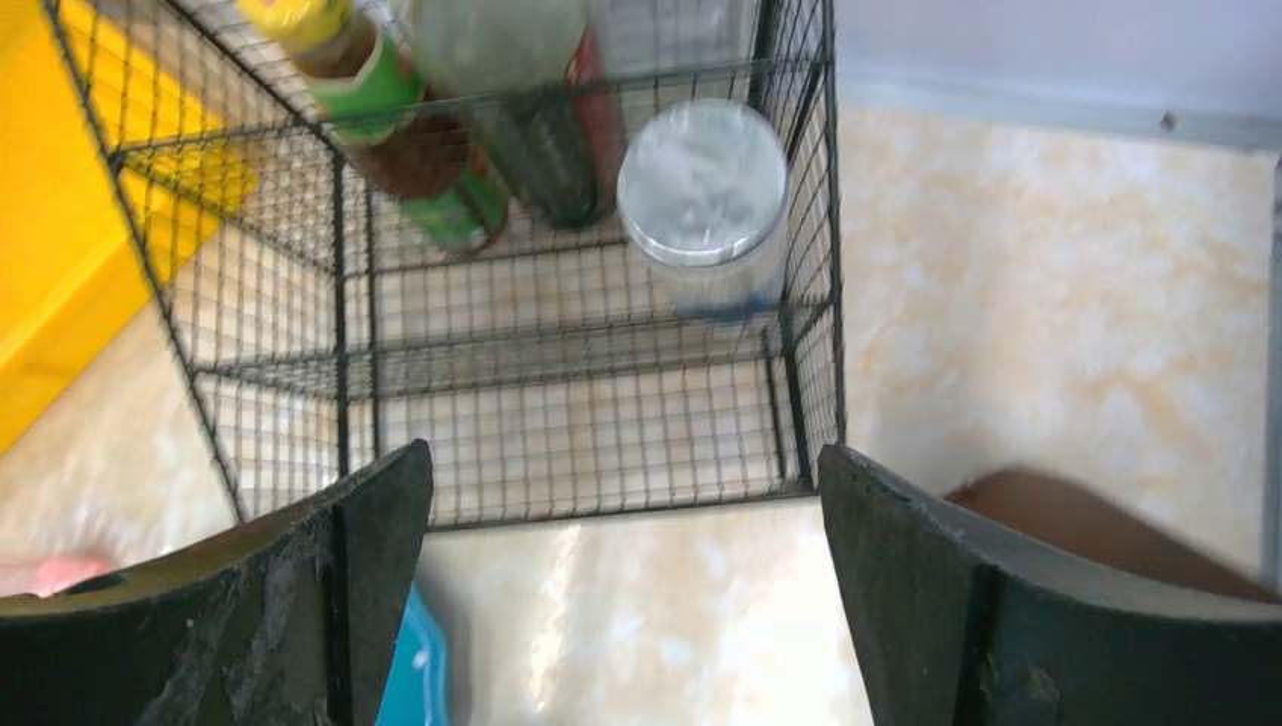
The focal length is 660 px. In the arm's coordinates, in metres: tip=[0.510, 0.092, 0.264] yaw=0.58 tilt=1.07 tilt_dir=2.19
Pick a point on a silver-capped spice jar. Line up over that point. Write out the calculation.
Silver-capped spice jar: at (705, 165)
Spot straight below the gripper: (658, 484)
Offset right in the picture ≈ 0.022 m
Offset up in the picture ≈ 0.100 m
Picture right, in the arm's axes = (cos(yaw), sin(yaw)) = (cos(0.58), sin(0.58)) = (0.836, 0.548)
Picture up, in the arm's axes = (-sin(yaw), cos(yaw)) = (-0.548, 0.836)
Move = offset right × picture right + offset up × picture up = 0.022 × (0.836, 0.548) + 0.100 × (-0.548, 0.836) = (-0.036, 0.096) m
New position = tip + move = (0.510, 0.092) + (-0.036, 0.096) = (0.474, 0.188) m
Distance to move = √((-0.036)² + 0.096²) = 0.103 m
Lined up before the move (within 0.02 m)? 0.103 ≥ 0.02, so no
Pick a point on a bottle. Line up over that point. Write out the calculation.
Bottle: at (416, 155)
Spot straight below the gripper: (658, 484)
Offset right in the picture ≈ -0.094 m
Offset up in the picture ≈ 0.130 m
Picture right, in the arm's axes = (cos(yaw), sin(yaw)) = (cos(0.58), sin(0.58)) = (0.836, 0.548)
Picture up, in the arm's axes = (-sin(yaw), cos(yaw)) = (-0.548, 0.836)
Move = offset right × picture right + offset up × picture up = -0.094 × (0.836, 0.548) + 0.130 × (-0.548, 0.836) = (-0.150, 0.057) m
New position = tip + move = (0.510, 0.092) + (-0.150, 0.057) = (0.360, 0.149) m
Distance to move = √((-0.150)² + 0.057²) = 0.160 m
Lined up before the move (within 0.02 m)? 0.160 ≥ 0.02, so no
